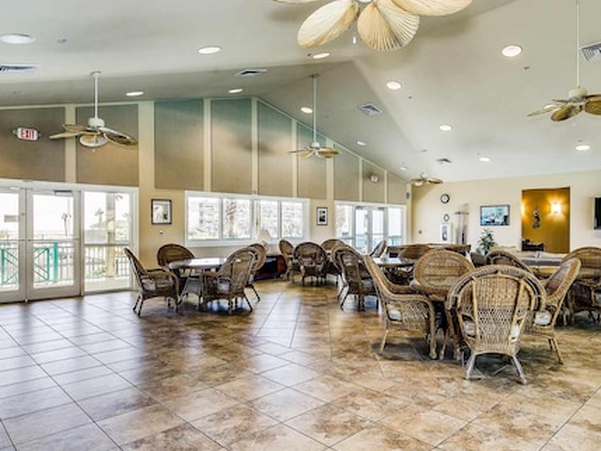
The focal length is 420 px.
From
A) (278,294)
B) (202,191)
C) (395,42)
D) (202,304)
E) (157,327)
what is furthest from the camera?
(202,191)

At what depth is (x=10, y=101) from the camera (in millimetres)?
6585

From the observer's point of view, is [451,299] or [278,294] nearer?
[451,299]

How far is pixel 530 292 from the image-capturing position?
3.23m

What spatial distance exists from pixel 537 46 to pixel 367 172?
23.8 ft

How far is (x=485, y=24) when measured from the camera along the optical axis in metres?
5.51

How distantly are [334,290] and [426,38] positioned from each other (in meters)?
4.74

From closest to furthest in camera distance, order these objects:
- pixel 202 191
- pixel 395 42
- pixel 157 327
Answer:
1. pixel 395 42
2. pixel 157 327
3. pixel 202 191

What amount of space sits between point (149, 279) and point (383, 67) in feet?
16.9

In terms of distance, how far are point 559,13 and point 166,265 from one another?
23.1 ft

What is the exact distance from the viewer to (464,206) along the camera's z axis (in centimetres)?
1294

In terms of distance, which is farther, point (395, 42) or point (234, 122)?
point (234, 122)

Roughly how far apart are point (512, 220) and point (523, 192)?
855mm

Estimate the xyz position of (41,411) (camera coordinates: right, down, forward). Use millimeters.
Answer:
(-1787, 1286, 2956)

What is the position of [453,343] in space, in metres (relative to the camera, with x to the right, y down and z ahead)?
(1.63, 1.26, 4.37)

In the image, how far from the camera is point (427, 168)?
1240 cm

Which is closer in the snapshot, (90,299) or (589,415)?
(589,415)

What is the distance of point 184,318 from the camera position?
5.82 meters

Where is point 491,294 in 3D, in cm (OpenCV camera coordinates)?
(152, 55, 327)

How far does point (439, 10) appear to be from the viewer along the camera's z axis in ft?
9.05

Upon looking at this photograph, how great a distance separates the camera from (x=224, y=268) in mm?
5959

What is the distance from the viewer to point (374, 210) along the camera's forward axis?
13.3 m

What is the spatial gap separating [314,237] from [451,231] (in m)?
4.80
